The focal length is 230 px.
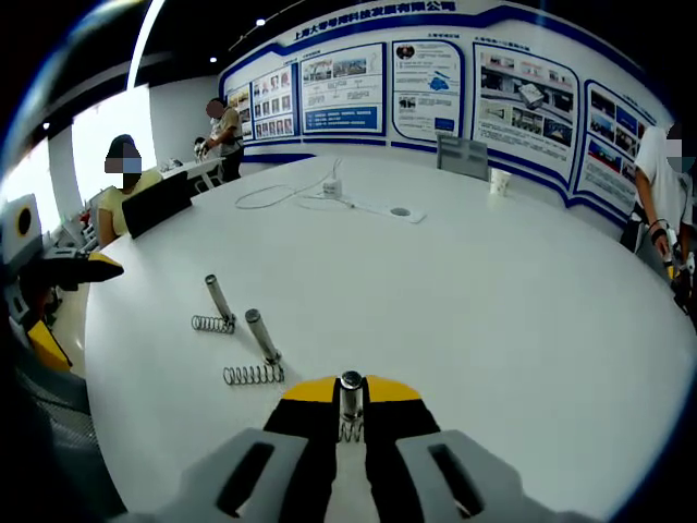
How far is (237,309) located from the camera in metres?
0.230

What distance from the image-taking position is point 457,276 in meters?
0.277

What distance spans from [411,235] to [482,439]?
1.017ft

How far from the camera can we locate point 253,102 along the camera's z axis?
2.701 m

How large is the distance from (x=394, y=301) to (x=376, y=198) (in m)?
0.336

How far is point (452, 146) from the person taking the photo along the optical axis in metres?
1.463

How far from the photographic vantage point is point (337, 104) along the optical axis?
6.807 feet

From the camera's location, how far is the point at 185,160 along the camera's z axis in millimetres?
3144

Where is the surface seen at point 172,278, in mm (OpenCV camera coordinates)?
(-278, 14, 274)

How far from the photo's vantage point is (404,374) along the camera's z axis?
17.2 cm

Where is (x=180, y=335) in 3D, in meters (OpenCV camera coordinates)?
(-0.190, 0.072, 0.192)

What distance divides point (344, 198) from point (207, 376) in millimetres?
452

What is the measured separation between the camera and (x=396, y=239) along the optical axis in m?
0.355

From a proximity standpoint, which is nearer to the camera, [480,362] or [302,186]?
[480,362]

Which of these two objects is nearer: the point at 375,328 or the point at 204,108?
the point at 375,328

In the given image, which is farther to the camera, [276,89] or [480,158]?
[276,89]

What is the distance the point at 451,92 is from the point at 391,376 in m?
2.180

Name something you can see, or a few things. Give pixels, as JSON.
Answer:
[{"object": "wall panels", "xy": [436, 75]}]
